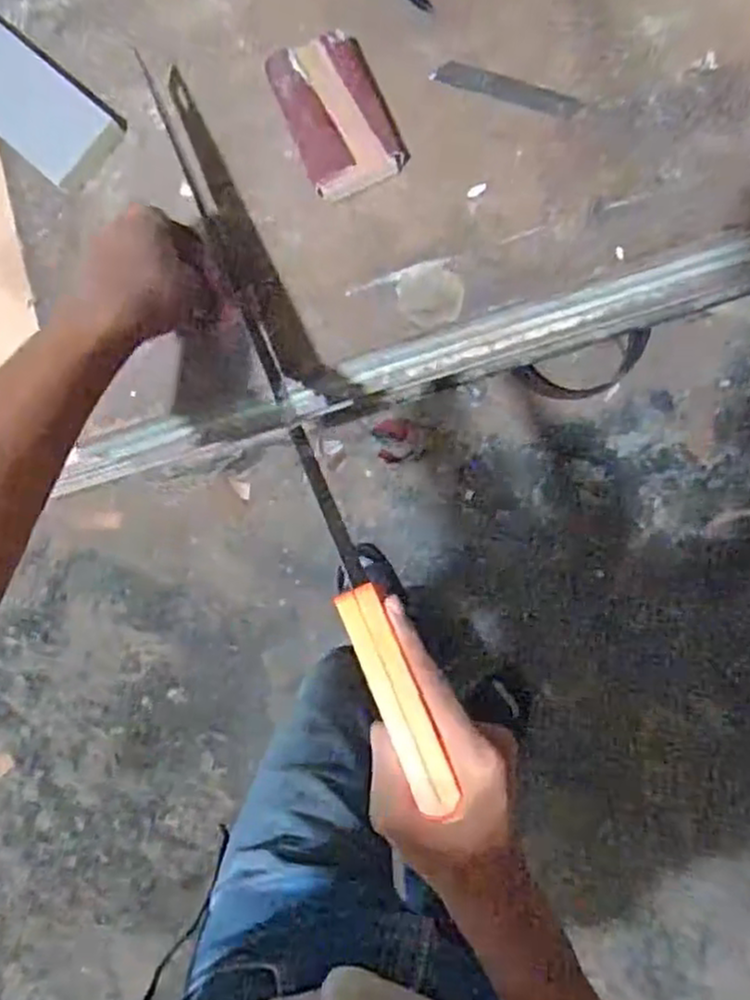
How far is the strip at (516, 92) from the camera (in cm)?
50.1
